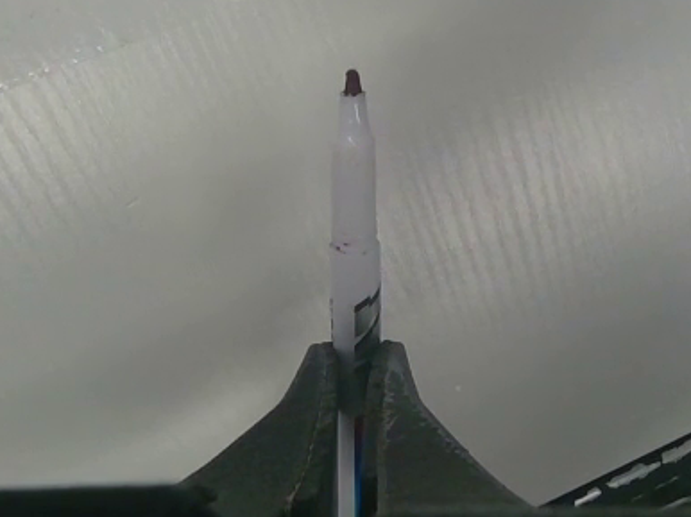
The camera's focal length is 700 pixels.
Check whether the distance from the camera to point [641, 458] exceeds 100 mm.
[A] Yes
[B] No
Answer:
[A] Yes
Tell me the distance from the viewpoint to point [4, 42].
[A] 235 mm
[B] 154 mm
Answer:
[B] 154 mm
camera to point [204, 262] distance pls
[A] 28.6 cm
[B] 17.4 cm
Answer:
[B] 17.4 cm
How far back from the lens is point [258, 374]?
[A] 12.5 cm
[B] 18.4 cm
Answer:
[B] 18.4 cm
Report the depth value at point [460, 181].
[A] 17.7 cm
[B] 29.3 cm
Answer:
[A] 17.7 cm
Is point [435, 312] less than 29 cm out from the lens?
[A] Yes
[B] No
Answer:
[A] Yes
